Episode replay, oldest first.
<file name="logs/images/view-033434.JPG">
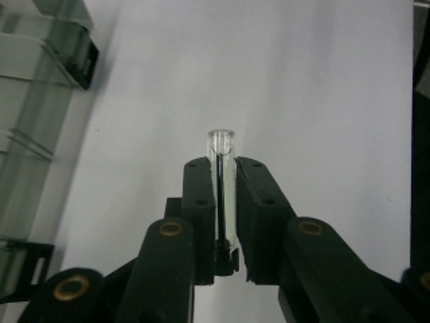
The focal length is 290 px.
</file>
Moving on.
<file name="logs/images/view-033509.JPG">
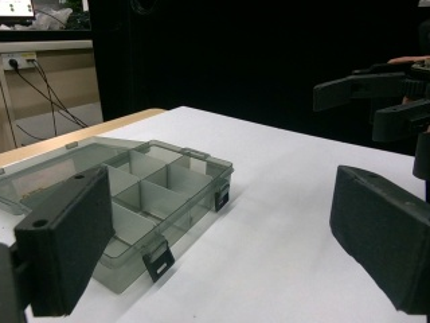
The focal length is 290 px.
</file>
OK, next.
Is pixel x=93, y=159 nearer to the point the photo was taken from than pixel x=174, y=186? no
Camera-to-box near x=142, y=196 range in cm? 31.2
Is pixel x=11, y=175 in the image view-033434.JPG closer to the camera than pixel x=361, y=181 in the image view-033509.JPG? no
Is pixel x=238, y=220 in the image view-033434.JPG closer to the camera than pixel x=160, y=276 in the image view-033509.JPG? yes
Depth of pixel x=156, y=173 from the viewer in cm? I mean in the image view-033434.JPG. 16.5
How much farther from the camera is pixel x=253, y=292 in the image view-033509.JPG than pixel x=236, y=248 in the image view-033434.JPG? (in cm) 14.9
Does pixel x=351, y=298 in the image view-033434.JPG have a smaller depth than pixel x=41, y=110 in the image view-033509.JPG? yes
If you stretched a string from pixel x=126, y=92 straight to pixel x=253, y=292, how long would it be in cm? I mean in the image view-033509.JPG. 129.7
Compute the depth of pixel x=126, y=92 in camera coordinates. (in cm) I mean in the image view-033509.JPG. 137.3
